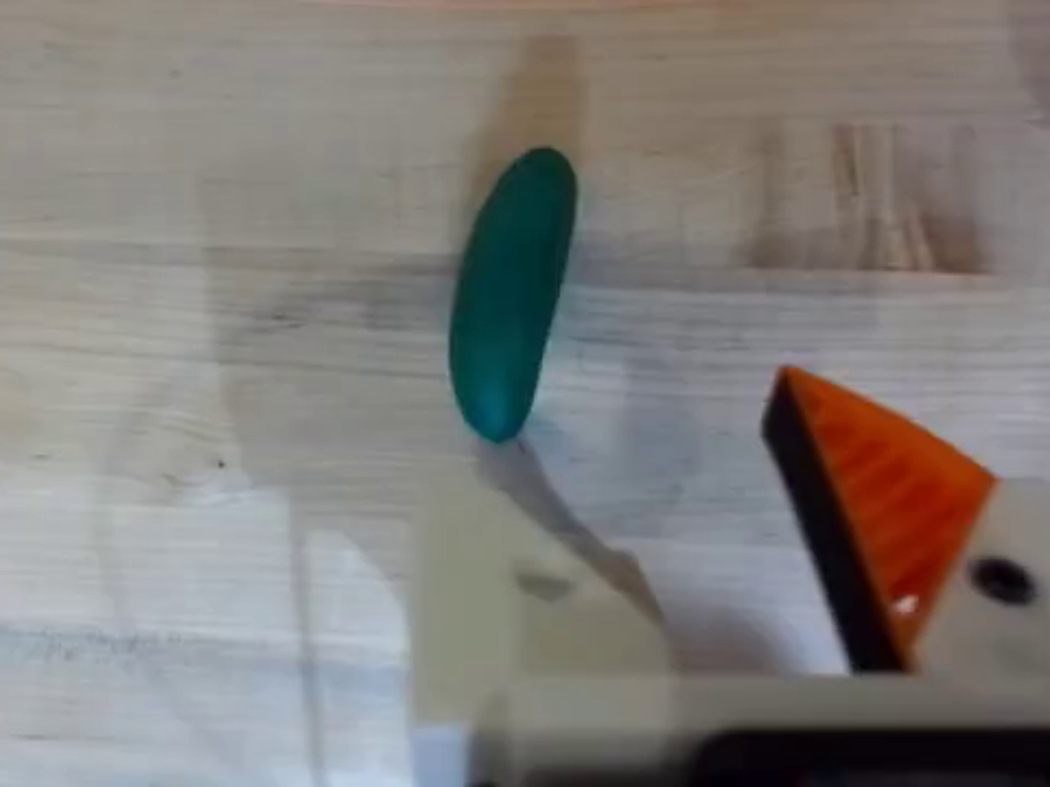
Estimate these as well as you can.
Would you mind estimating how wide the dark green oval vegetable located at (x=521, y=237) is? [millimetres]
30 mm

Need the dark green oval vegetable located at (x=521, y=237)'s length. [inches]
3.5 in

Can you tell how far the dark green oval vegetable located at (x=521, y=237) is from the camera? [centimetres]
24.0 cm

